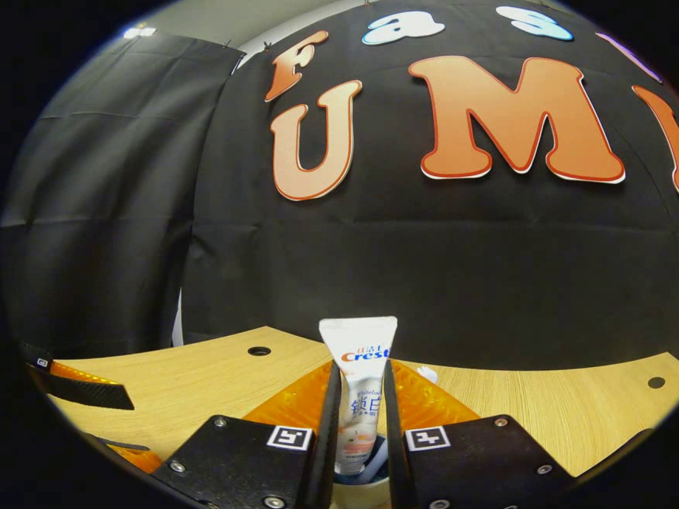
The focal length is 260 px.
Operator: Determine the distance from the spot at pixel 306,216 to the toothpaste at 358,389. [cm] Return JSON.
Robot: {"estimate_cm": 50.8}
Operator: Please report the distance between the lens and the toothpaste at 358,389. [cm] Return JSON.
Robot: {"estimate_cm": 11.2}
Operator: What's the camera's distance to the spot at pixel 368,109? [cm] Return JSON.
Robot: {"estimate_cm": 44.4}
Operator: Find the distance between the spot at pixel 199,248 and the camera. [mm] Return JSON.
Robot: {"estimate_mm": 734}
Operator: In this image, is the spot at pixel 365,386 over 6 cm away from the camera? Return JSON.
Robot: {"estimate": true}
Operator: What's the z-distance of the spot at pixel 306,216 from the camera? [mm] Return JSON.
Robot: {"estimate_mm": 577}
